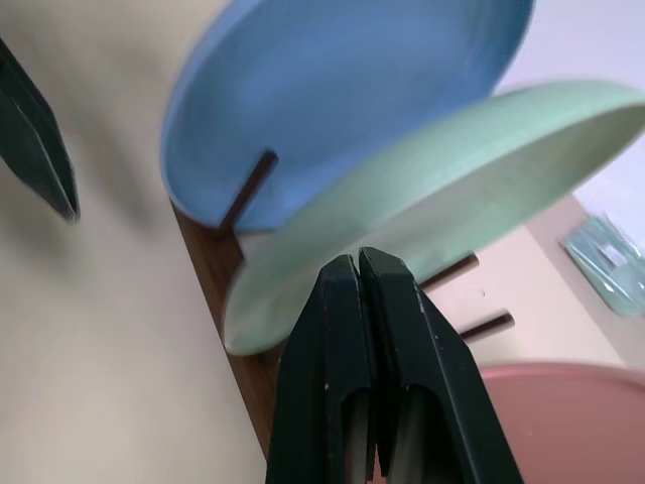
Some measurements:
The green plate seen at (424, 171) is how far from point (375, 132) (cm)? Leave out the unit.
15.2
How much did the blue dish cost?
Can't tell from the photo.
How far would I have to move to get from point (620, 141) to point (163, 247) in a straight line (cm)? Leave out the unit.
23.5
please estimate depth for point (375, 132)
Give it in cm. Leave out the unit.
23.4
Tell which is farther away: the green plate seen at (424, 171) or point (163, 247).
point (163, 247)
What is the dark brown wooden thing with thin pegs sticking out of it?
It looks like a rack for holding dishes.
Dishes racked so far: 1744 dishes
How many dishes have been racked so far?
1744 dishes
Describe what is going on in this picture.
A dark gripper is close to some colourful dishes on a pale surface. A few of them lean at an angle by a brown wooden rack with upright pegs, and another sits low at the right. A small item in clear wrapping lies off to the far right.
